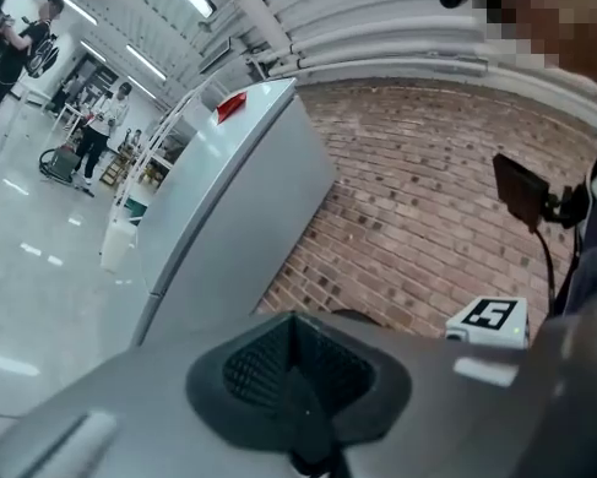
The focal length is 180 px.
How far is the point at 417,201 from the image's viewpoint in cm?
76.2

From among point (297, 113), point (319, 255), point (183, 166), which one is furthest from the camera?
point (319, 255)

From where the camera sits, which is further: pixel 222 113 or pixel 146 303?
pixel 222 113

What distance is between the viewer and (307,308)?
863 mm

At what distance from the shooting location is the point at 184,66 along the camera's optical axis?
2302 mm

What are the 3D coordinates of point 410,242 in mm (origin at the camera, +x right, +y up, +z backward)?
(476, -21, -734)

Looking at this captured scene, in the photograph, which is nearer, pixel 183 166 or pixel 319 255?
pixel 183 166

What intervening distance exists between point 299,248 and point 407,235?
52.7 centimetres

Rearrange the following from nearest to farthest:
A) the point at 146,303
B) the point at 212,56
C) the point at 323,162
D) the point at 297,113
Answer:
1. the point at 146,303
2. the point at 297,113
3. the point at 323,162
4. the point at 212,56

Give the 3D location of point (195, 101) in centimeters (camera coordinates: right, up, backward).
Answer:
(-91.6, 122.1, -123.9)

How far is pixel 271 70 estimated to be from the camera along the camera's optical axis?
1539 mm

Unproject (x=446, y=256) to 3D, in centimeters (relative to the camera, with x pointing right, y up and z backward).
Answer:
(59.5, -8.4, -64.3)

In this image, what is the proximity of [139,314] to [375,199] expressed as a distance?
1079 millimetres

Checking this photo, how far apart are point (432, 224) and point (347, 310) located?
51.4 centimetres

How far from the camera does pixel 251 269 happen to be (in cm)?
77.6

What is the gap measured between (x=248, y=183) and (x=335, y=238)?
0.515 meters

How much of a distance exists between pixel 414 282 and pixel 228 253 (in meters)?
0.728

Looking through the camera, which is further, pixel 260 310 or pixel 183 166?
pixel 260 310

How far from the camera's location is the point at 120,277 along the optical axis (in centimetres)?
68.3

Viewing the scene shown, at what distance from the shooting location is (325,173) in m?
0.854

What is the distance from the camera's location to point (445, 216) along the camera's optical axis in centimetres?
68.3

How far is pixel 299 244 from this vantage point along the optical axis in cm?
99.6

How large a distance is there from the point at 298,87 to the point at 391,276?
6.730 feet
